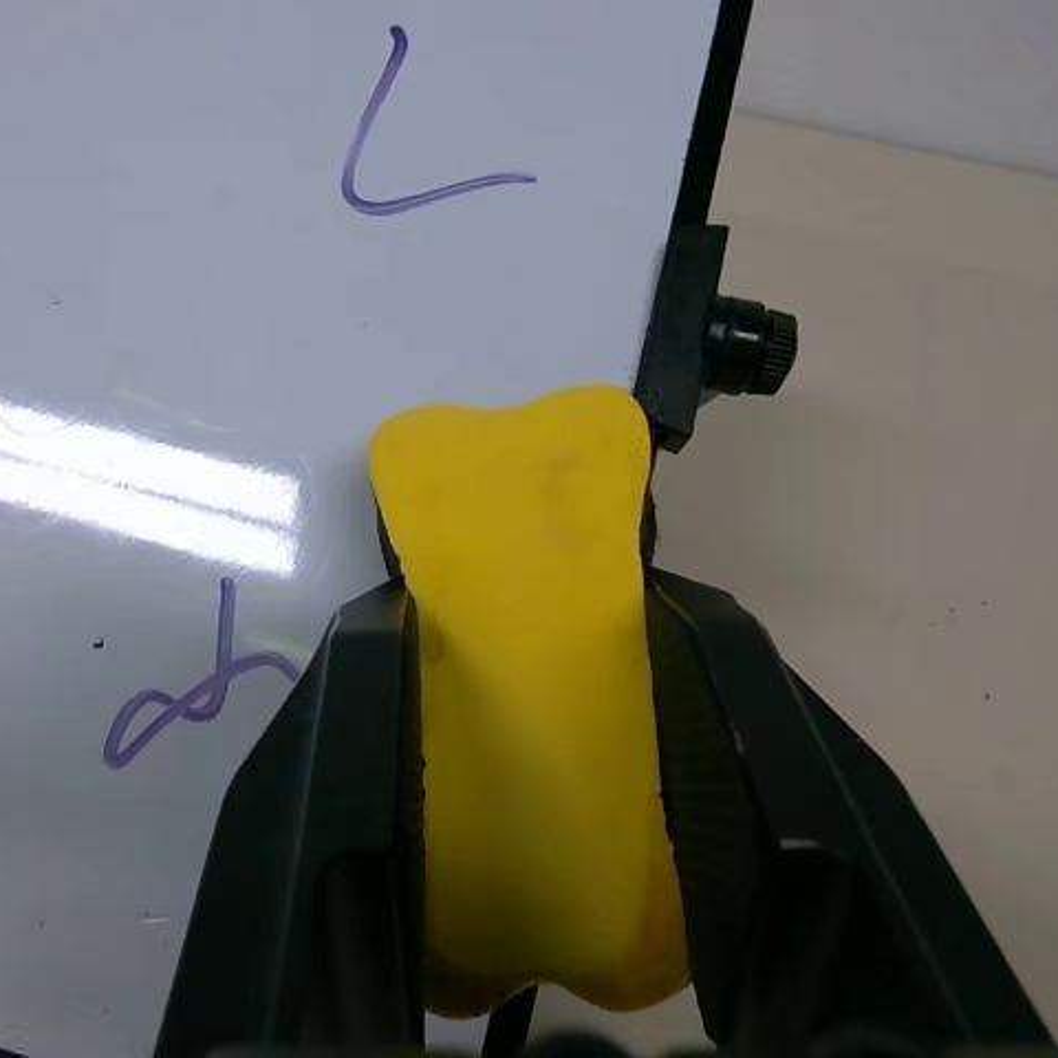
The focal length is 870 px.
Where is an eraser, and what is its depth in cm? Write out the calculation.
Pixel: (538, 664)
Edge pixels: (505, 409), (553, 984)
Span in the image = √((553 − 505)² + (984 − 409)²) = 577 px
True span ≈ 6.4 cm
Depth = focal length × true span ÷ span in the image = 870 × 6.4 ÷ 577 = 9.6 cm
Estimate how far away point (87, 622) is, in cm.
11.3
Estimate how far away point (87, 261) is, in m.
0.13
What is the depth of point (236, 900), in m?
0.06
